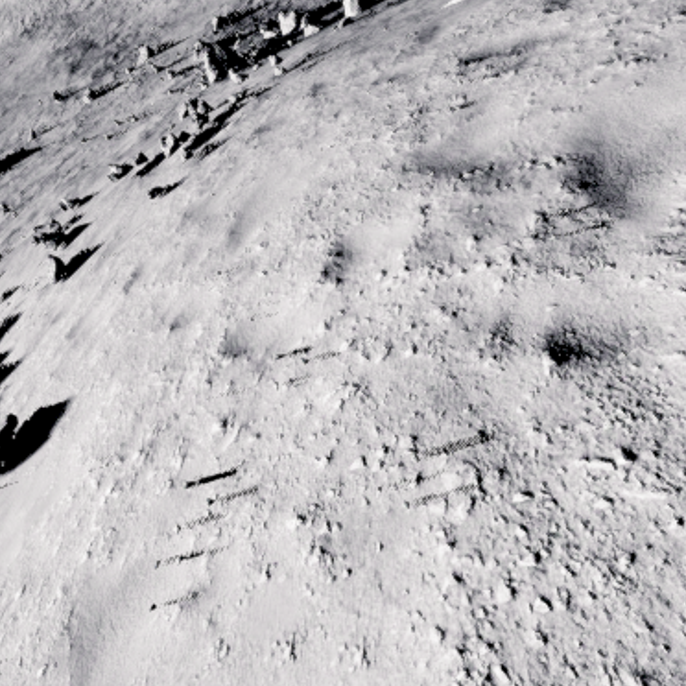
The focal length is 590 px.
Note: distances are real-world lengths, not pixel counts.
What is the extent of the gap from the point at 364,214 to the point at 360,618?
3433 millimetres

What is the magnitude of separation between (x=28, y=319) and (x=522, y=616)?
10341 millimetres

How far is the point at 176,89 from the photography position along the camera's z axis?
3793 centimetres

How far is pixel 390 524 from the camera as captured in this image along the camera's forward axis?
257 centimetres

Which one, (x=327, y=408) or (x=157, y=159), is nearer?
(x=327, y=408)

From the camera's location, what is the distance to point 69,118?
4885 cm

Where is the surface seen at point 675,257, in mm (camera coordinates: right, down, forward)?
(1602, -408, 2701)

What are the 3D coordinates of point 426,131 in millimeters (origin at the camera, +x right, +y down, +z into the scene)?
(804, -1924, 5504)

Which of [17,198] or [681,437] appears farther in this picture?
[17,198]

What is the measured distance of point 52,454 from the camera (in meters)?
5.71

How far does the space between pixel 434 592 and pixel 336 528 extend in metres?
0.65

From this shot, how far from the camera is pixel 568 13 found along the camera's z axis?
5.88m

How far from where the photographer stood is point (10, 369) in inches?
354

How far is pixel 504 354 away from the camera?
9.52 ft

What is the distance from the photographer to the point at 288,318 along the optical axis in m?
4.49

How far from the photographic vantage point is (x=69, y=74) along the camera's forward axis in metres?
64.2

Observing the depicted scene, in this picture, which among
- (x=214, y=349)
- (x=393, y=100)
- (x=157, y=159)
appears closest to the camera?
(x=214, y=349)

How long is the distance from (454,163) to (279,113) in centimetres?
567

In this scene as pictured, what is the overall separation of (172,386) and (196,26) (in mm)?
59033

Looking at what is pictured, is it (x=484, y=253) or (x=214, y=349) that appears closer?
(x=484, y=253)

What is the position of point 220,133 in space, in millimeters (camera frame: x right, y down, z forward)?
(-2176, -3816, 11464)

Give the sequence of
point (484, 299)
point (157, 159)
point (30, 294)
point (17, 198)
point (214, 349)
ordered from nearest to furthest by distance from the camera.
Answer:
1. point (484, 299)
2. point (214, 349)
3. point (30, 294)
4. point (157, 159)
5. point (17, 198)

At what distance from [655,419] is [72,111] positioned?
56.2 m
